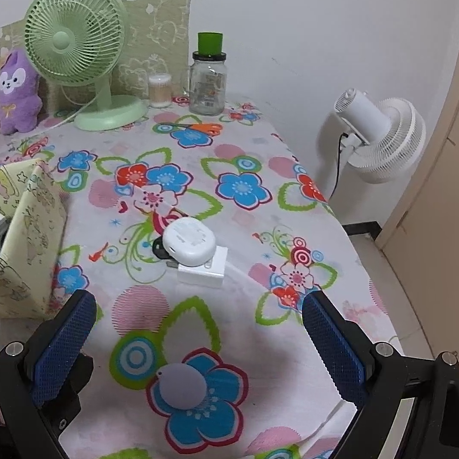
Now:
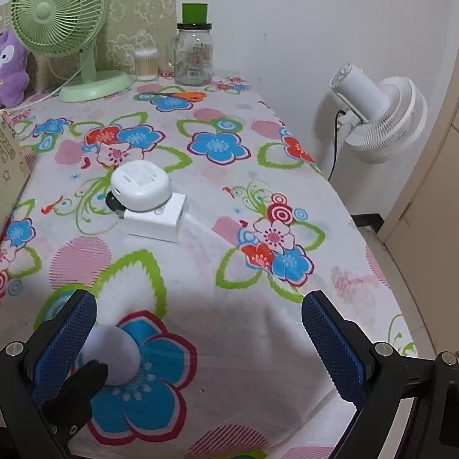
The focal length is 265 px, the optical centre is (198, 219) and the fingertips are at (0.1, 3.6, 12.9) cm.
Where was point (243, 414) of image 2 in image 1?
[283, 419]
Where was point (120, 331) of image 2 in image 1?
[186, 366]
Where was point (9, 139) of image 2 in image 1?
[49, 188]
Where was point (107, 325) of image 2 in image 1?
[175, 362]
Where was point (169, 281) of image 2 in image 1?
[220, 322]
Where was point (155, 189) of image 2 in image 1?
[206, 249]
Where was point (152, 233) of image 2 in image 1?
[200, 281]
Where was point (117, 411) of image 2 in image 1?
[191, 427]
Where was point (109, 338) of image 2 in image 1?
[179, 373]
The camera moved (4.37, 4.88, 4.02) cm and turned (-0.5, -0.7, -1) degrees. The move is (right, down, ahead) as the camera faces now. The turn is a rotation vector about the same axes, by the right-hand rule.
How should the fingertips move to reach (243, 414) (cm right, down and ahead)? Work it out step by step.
Match in image 1: (283, 419)
Lens distortion: too large to triangulate
Estimated depth ≈ 12.8 cm
Right of the camera ≈ 2.7 cm
Down from the camera ≈ 12.0 cm
Offset = (right, down, depth) − fingertips = (2.7, 12.0, 12.8) − (0.1, 3.6, 12.9) = (2.6, 8.4, -0.1) cm
Between the fingers? no
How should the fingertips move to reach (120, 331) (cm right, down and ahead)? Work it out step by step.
Match in image 1: (186, 366)
Lens distortion: too large to triangulate
Estimated depth ≈ 16.0 cm
Right of the camera ≈ -5.2 cm
Down from the camera ≈ 7.5 cm
Offset = (right, down, depth) − fingertips = (-5.2, 7.5, 16.0) − (0.1, 3.6, 12.9) = (-5.3, 3.9, 3.1) cm
Between the fingers? no
